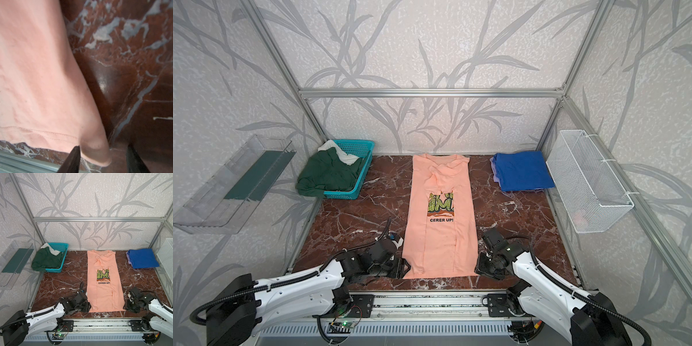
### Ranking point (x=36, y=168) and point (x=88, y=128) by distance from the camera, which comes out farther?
Point (x=36, y=168)

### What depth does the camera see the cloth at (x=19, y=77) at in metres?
0.096 m

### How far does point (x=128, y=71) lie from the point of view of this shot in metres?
0.062 m

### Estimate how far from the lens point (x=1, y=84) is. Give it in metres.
0.118 m

